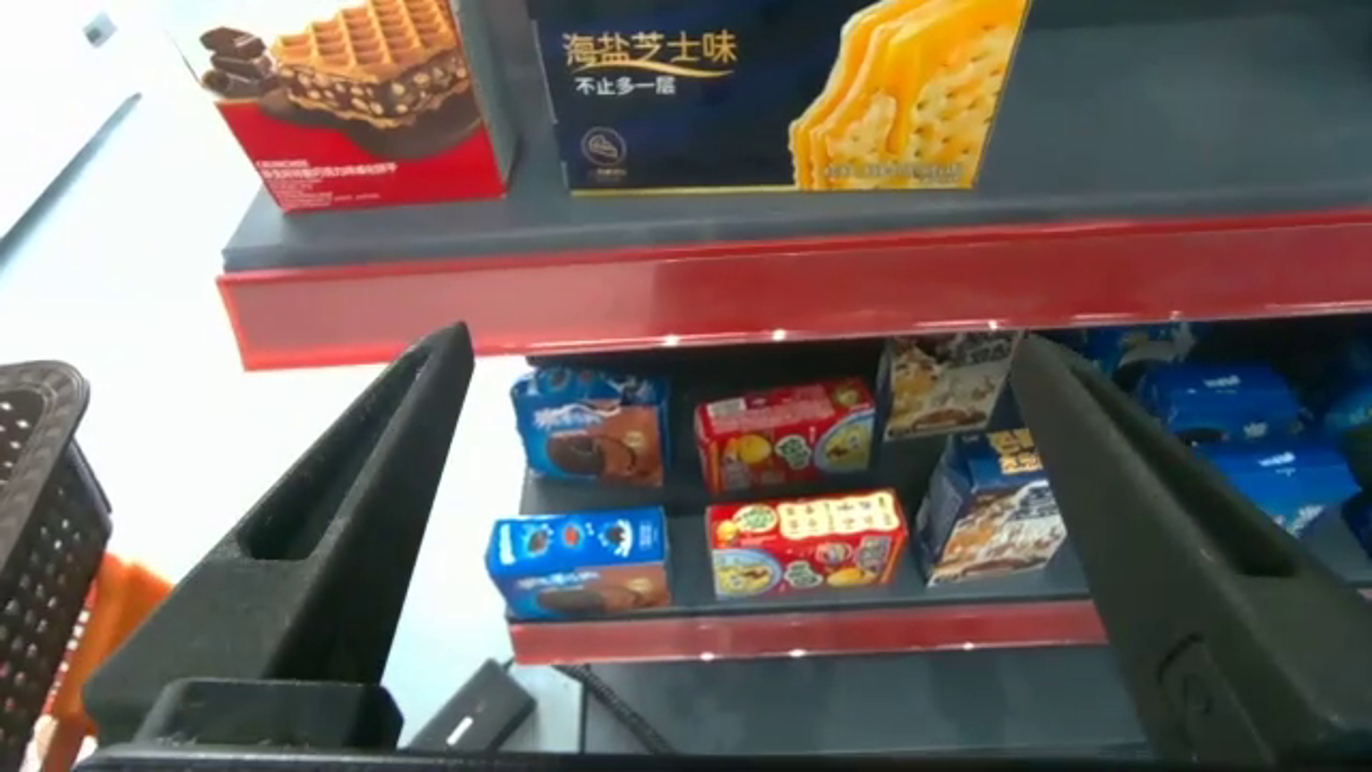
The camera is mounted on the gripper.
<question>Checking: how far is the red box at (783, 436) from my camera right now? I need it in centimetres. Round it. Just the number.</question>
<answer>61</answer>
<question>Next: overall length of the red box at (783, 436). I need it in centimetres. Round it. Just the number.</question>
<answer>15</answer>
